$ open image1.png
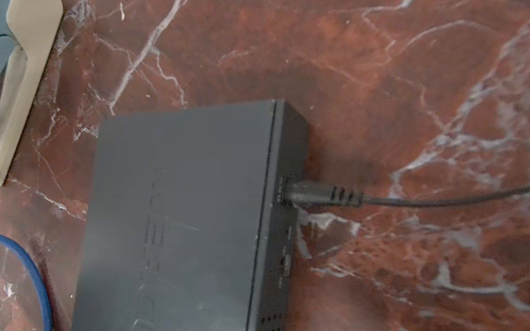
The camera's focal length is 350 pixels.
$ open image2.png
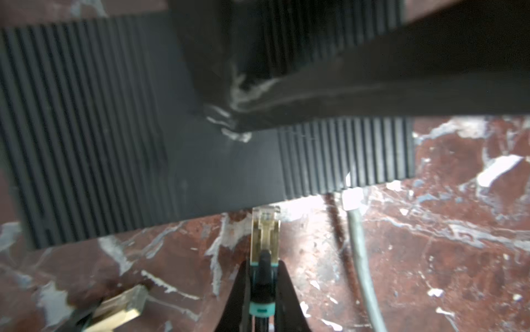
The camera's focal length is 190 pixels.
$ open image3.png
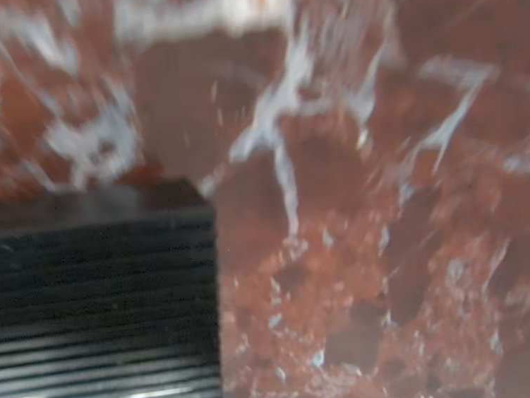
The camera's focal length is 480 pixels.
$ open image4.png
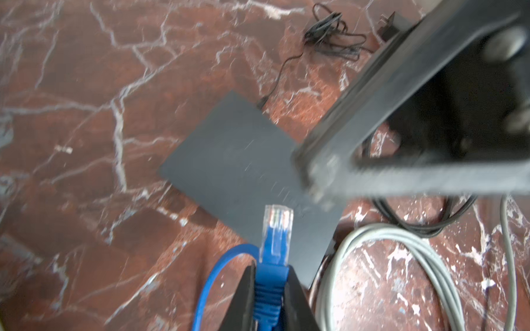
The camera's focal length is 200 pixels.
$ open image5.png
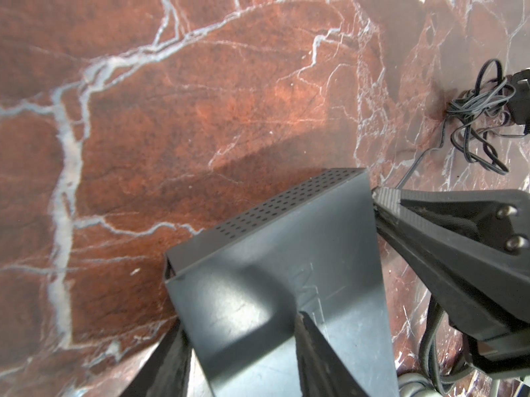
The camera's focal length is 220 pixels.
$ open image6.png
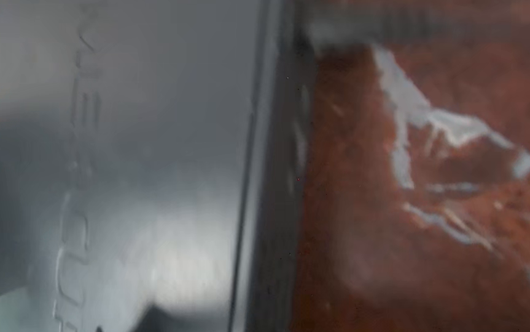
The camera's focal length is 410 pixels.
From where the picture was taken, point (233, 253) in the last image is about 83mm away.
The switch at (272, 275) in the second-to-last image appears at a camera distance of 89mm.
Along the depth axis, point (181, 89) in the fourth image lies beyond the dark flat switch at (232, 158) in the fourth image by 30mm.
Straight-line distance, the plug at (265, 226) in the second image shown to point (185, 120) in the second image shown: 55mm.
